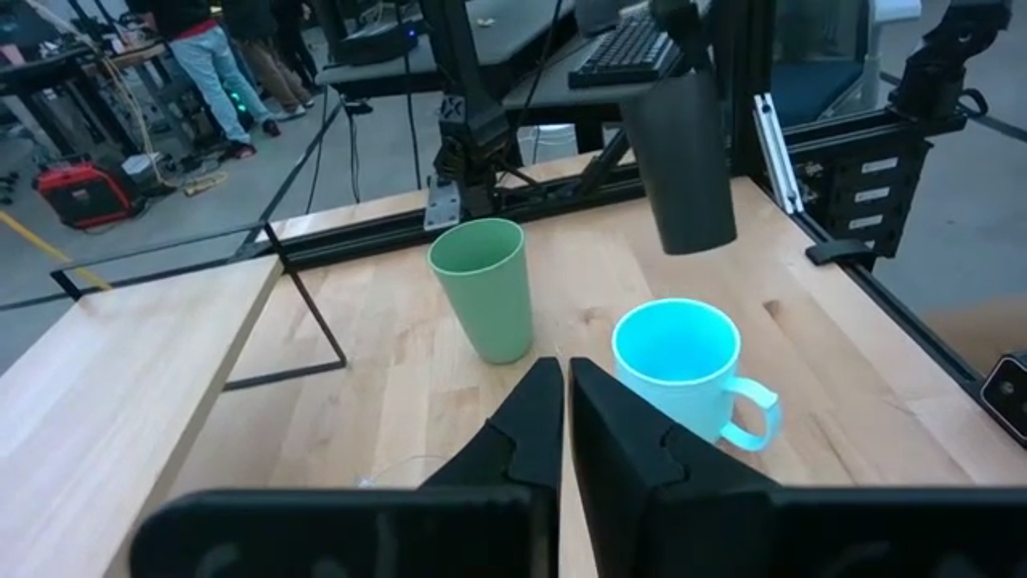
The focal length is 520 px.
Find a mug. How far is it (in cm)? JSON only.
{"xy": [676, 336], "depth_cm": 40.1}
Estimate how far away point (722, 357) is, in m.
0.366
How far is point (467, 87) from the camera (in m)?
0.615
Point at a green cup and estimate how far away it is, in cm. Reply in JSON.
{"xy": [475, 256], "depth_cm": 49.4}
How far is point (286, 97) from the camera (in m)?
4.419
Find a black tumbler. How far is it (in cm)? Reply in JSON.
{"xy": [671, 114], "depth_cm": 38.0}
